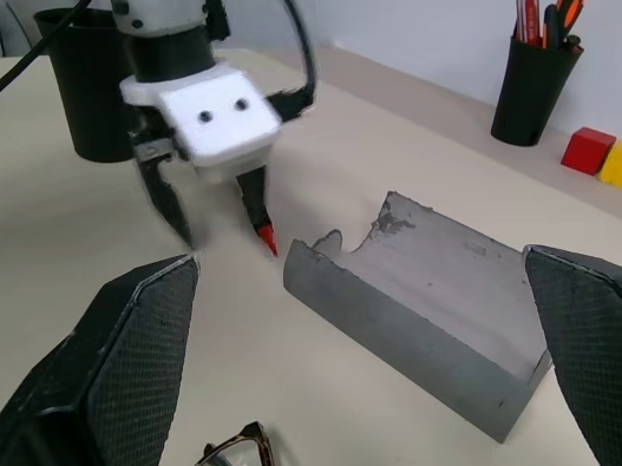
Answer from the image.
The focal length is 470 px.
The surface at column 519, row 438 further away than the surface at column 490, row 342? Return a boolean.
false
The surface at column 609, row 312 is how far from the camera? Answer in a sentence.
The distance from the camera to the surface at column 609, row 312 is 2.8 in.
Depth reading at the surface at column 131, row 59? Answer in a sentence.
Judging by eye, the surface at column 131, row 59 is 10.3 in from the camera.
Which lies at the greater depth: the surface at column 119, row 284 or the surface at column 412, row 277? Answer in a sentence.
In this photo, of the surface at column 119, row 284 and the surface at column 412, row 277, the more distant one is the surface at column 412, row 277.
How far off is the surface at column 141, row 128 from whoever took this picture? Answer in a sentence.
The surface at column 141, row 128 has a depth from the camera of 10.8 in.
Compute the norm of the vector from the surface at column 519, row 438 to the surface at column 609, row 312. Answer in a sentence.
Going straight from the surface at column 519, row 438 to the surface at column 609, row 312 covers 7.6 in.
